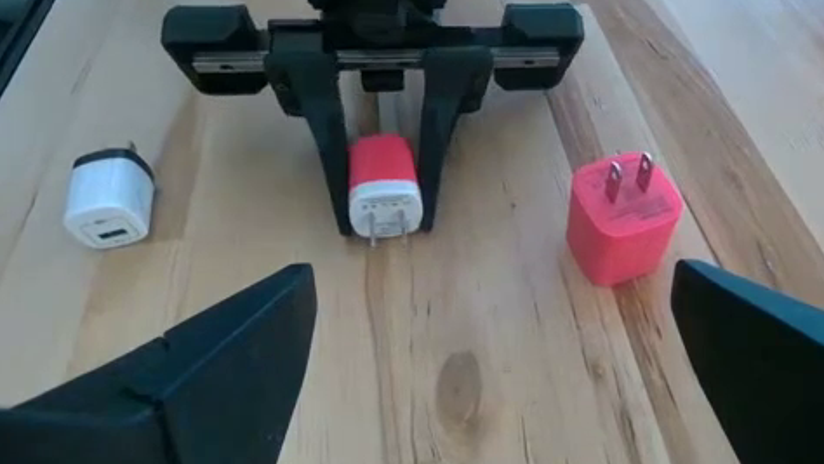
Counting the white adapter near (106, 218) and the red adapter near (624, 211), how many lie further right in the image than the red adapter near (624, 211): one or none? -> none
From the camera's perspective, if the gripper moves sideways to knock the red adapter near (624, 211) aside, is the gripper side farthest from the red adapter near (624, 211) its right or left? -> left
